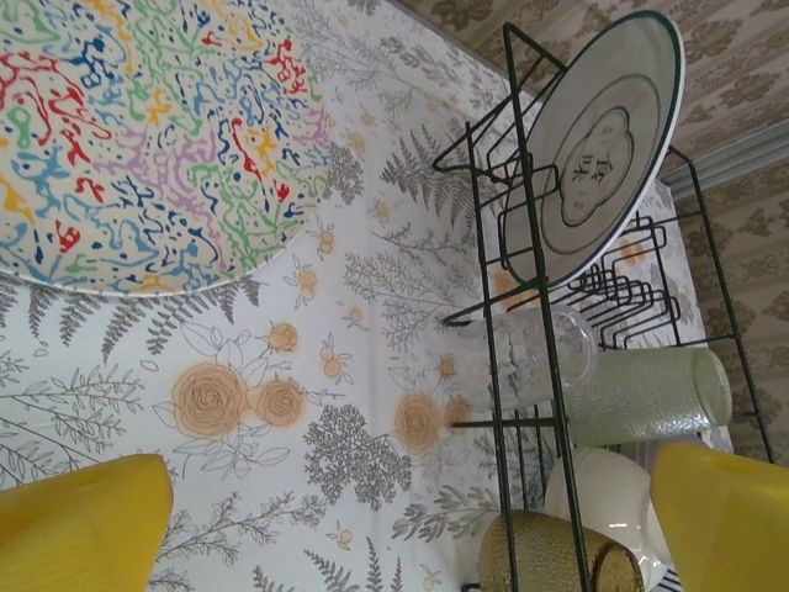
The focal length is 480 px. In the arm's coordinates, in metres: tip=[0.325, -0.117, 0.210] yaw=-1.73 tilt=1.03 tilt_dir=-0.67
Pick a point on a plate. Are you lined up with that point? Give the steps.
Plate: at (165, 142)
Where the gripper would land if lowered straight down: (158, 488)
Offset right in the picture: about -0.032 m
Offset up in the picture: about 0.179 m
Picture right, in the arm's axes = (cos(yaw), sin(yaw)) = (cos(-1.73), sin(-1.73)) = (-0.159, -0.987)
Picture up, in the arm's axes = (-sin(yaw), cos(yaw)) = (0.987, -0.159)
Move = offset right * picture right + offset up * picture up = -0.032 * (-0.159, -0.987) + 0.179 * (0.987, -0.159) = (0.182, 0.003) m
Target = tip + move = (0.325, -0.117) + (0.182, 0.003) = (0.507, -0.114) m
Length of the move = sqrt(0.182^2 + 0.003^2) = 0.182 m
Lined up (within 0.02 m)? 0.182 >= 0.02, so no
